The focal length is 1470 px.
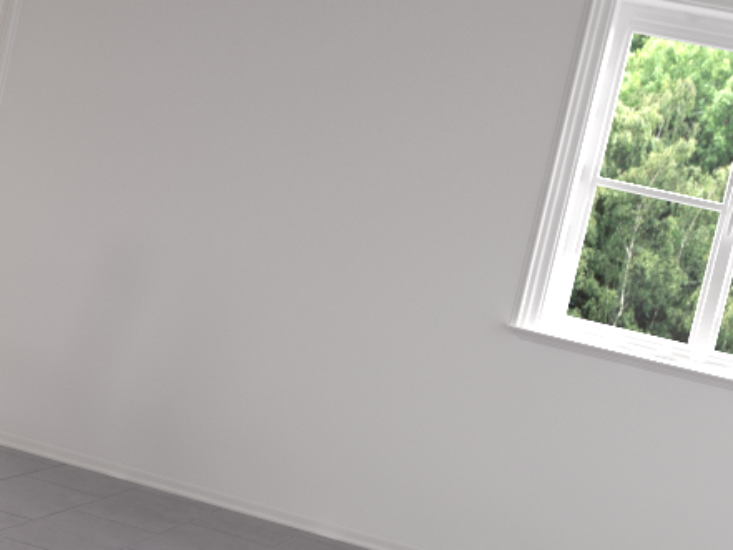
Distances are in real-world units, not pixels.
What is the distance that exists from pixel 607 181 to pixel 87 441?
2.05 meters

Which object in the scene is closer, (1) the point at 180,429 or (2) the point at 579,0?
(2) the point at 579,0

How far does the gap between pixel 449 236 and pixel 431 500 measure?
0.89 metres

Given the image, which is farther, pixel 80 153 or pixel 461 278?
pixel 80 153

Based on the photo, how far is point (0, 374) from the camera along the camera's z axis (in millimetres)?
5353

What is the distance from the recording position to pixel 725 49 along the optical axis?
495 cm

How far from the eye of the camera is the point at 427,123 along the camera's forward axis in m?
4.99

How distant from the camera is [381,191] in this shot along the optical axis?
198 inches

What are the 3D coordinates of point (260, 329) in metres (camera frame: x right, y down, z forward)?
(-0.37, 0.19, 5.12)

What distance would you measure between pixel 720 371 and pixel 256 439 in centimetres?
160

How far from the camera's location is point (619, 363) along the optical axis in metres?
4.82

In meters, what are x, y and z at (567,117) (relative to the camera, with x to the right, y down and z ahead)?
(0.66, -0.52, 4.87)

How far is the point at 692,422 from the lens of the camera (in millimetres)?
4758

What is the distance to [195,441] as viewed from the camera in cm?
517

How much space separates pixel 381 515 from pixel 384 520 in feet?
0.07

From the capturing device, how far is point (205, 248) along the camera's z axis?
5172 mm

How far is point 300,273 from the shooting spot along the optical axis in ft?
16.7

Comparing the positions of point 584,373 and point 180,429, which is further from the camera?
point 180,429

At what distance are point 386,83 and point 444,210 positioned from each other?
1.56 feet

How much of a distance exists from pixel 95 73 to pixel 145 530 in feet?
5.57

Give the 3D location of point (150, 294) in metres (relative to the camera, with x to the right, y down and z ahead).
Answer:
(-0.76, 0.07, 5.22)
